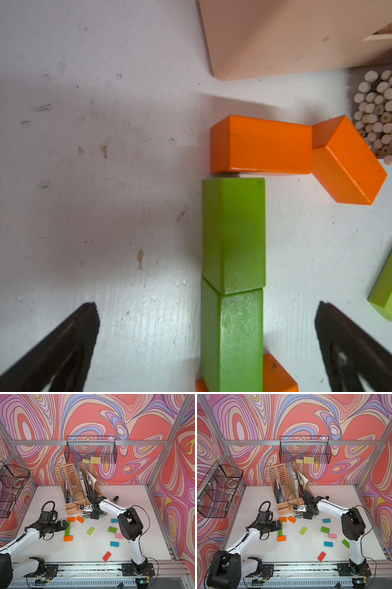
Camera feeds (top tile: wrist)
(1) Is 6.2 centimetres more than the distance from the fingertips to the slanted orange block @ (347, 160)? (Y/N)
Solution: N
